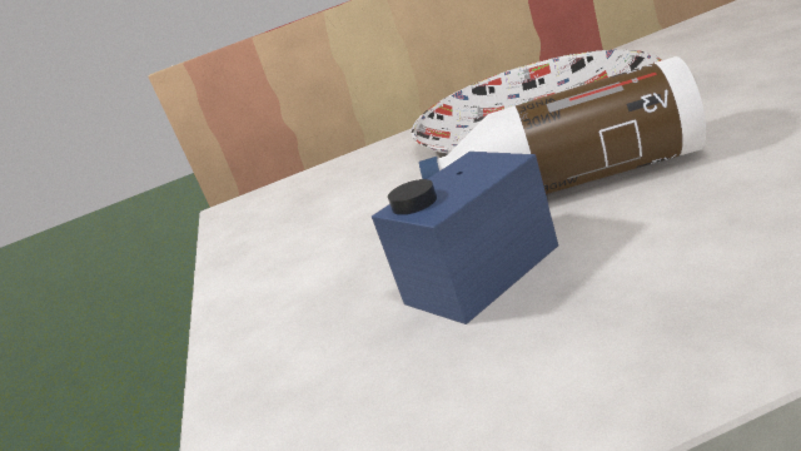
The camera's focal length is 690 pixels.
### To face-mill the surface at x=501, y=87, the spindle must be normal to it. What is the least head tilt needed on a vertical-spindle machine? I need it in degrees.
Roughly 30 degrees

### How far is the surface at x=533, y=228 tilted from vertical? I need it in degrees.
Roughly 0 degrees

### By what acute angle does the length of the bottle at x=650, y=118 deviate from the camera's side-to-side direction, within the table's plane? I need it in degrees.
Roughly 1 degree

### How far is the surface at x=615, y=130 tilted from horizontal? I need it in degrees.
Roughly 76 degrees

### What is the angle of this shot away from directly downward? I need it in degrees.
Roughly 67 degrees

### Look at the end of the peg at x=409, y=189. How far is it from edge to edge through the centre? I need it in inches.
Roughly 1 inch

